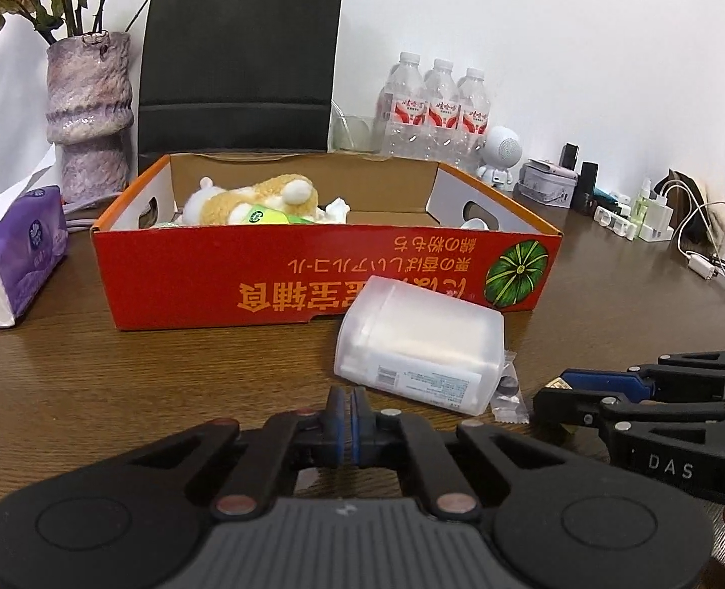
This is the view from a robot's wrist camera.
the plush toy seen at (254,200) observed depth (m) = 0.279
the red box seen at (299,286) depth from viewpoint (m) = 0.224
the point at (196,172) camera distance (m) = 0.369
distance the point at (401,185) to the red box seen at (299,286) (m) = 0.269
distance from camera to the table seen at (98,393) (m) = 0.164
